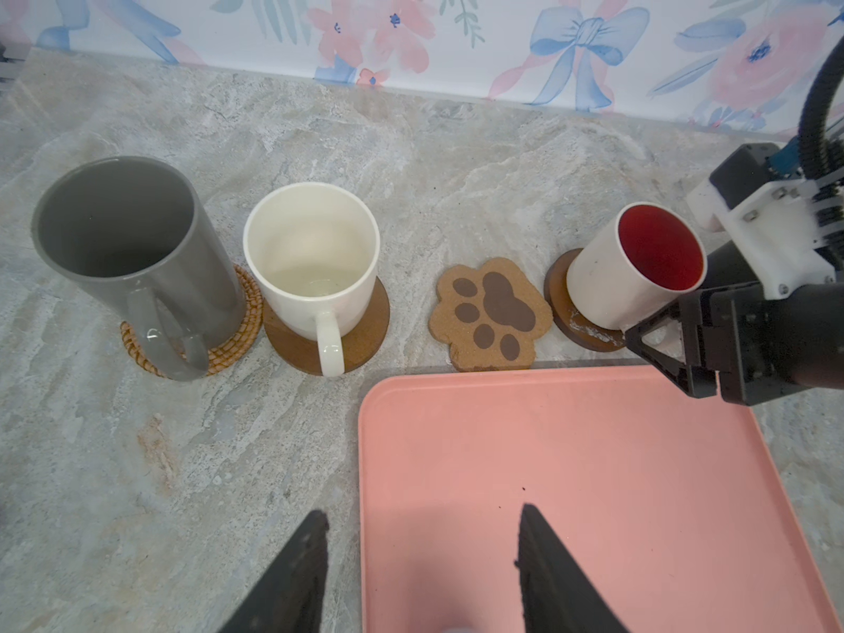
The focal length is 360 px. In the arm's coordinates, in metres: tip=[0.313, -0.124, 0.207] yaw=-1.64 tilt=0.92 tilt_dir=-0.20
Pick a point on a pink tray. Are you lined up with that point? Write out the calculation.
Pink tray: at (644, 469)
Going straight down, the gripper lands at: (375, 508)
Offset right in the image: about 0.232 m
Offset up in the image: about 0.028 m
Image right, in the arm's axes = (cos(yaw), sin(yaw)) = (cos(-1.64), sin(-1.64)) = (-0.069, -0.998)
Image up, in the arm's axes = (-sin(yaw), cos(yaw)) = (0.998, -0.069)
Move = offset right * image right + offset up * image up = 0.232 * (-0.069, -0.998) + 0.028 * (0.998, -0.069) = (0.012, -0.233) m
Goal = tip + move = (0.313, -0.124) + (0.012, -0.233) = (0.325, -0.357) m
Distance to move = sqrt(0.012^2 + (-0.233)^2) = 0.233 m
Lined up (within 0.02 m)? 0.233 >= 0.02, so no
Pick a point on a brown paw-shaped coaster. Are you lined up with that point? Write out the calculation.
Brown paw-shaped coaster: at (494, 313)
Going straight down, the gripper lands at: (375, 508)
Offset right in the image: about 0.103 m
Offset up in the image: about 0.156 m
Image right, in the arm's axes = (cos(yaw), sin(yaw)) = (cos(-1.64), sin(-1.64)) = (-0.069, -0.998)
Image up, in the arm's axes = (-sin(yaw), cos(yaw)) = (0.998, -0.069)
Move = offset right * image right + offset up * image up = 0.103 * (-0.069, -0.998) + 0.156 * (0.998, -0.069) = (0.149, -0.114) m
Goal = tip + move = (0.313, -0.124) + (0.149, -0.114) = (0.462, -0.238) m
Distance to move = sqrt(0.149^2 + (-0.114)^2) = 0.188 m
Lined up (within 0.02 m)? 0.188 >= 0.02, so no
